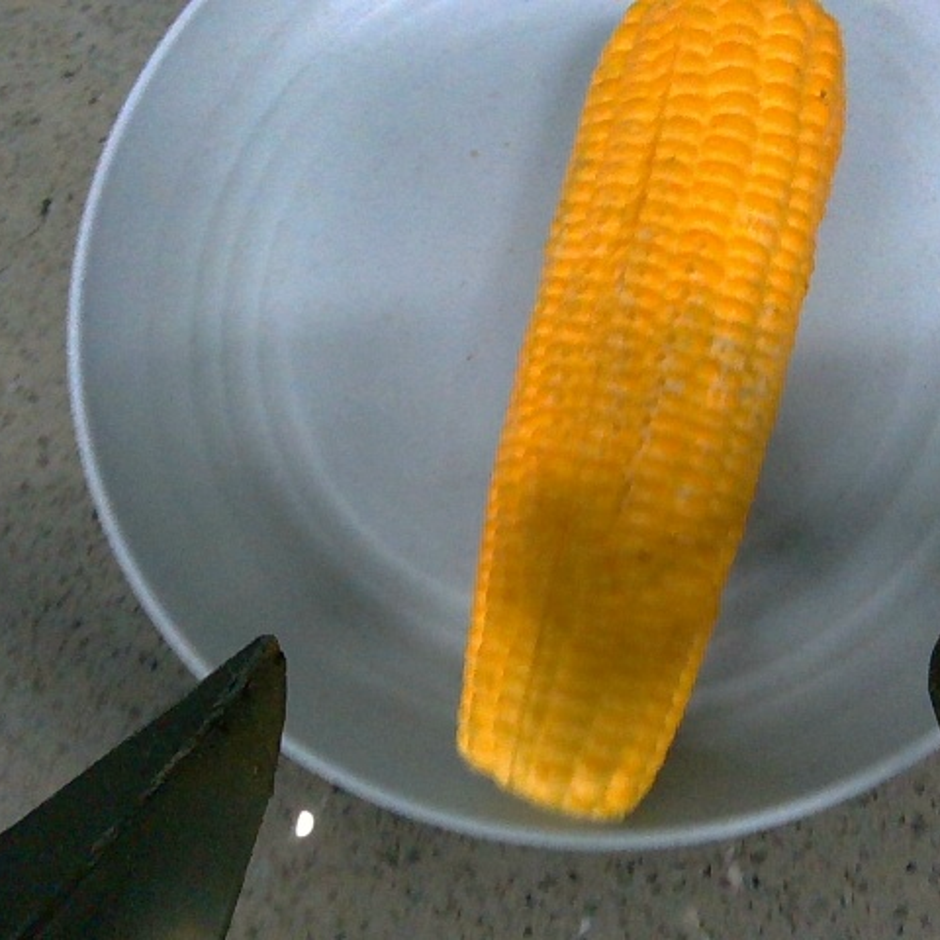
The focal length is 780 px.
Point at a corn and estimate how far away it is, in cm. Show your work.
Location: (707, 141)
Edge pixels: (519, 364), (770, 427)
Size in pixels = √((770 − 519)² + (427 − 364)²) = 259 px
Real size ≈ 4.5 cm
Depth = focal length × real size / size in pixels = 780 × 4.5 / 259 = 13.6 cm
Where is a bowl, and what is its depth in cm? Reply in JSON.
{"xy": [326, 190], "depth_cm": 18.6}
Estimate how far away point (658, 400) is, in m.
0.13
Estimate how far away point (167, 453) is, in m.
0.17
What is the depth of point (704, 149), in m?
0.13
